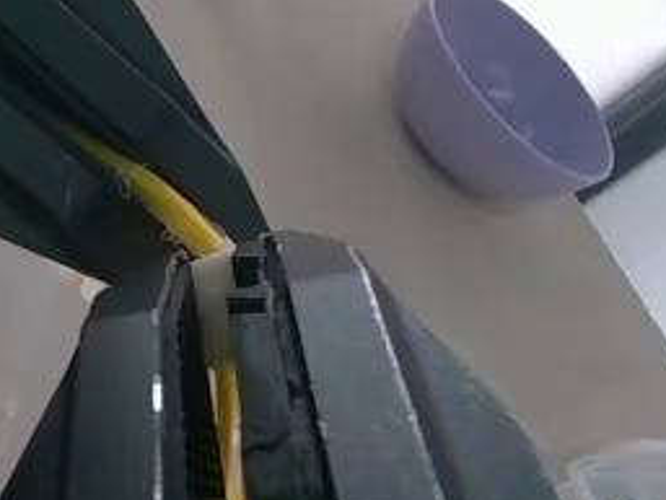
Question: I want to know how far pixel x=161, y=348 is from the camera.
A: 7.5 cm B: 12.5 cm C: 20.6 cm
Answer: A

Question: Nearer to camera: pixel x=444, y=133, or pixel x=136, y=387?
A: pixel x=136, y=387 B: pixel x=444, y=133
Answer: A

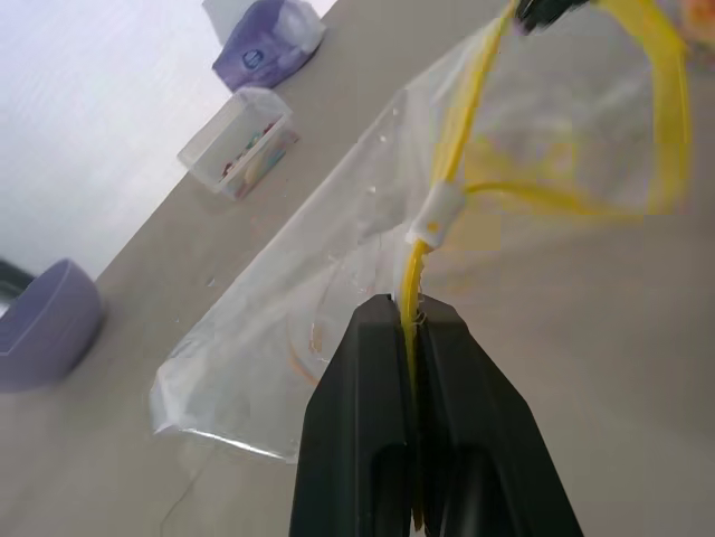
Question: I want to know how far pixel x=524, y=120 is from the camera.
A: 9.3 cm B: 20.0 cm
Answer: B

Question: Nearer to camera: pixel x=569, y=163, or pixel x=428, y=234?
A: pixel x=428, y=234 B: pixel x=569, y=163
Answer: A

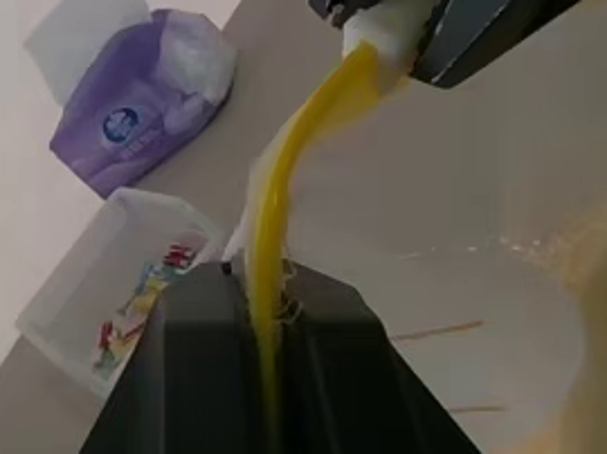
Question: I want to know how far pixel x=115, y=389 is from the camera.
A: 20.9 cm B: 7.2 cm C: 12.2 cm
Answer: B

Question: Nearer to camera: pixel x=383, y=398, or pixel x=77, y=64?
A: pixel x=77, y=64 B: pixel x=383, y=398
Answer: B

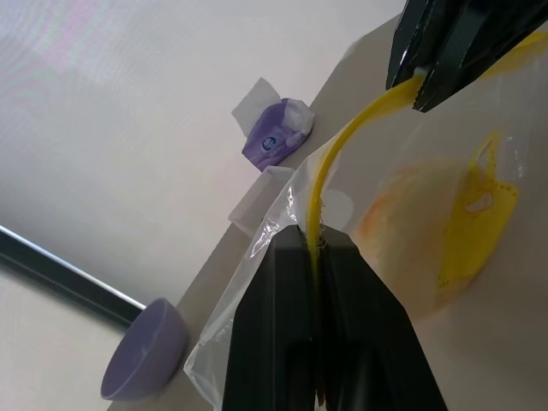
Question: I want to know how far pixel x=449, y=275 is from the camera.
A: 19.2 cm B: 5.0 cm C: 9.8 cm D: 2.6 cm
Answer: A

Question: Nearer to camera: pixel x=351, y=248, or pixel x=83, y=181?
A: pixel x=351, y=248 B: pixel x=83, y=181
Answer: A

